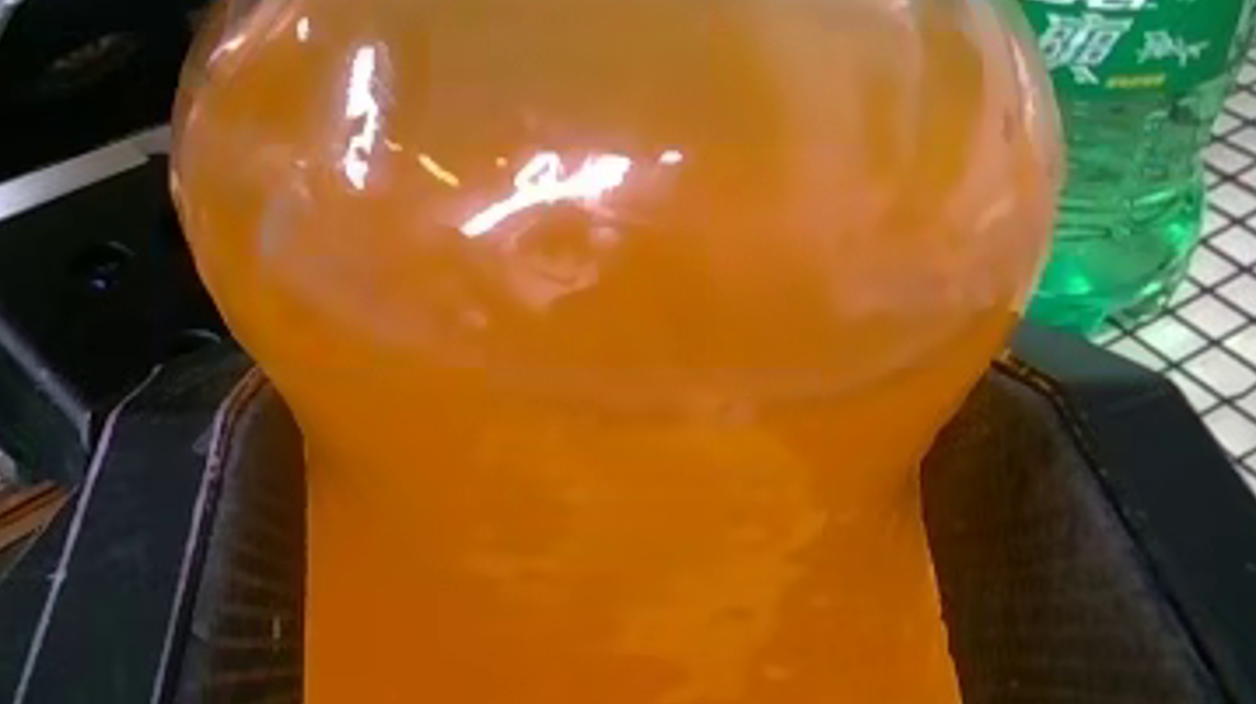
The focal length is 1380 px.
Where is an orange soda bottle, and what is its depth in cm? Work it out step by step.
Position in the image: (621, 152)
Edge pixels: (225, 311), (1016, 311)
Size in the image = 1016 − 225 = 791 px
Real size ≈ 4.5 cm
Depth = focal length × real size / size in the image = 1380 × 4.5 / 791 = 7.9 cm
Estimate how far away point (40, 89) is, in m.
0.11
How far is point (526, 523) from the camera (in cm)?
8.0
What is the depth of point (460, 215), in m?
0.07
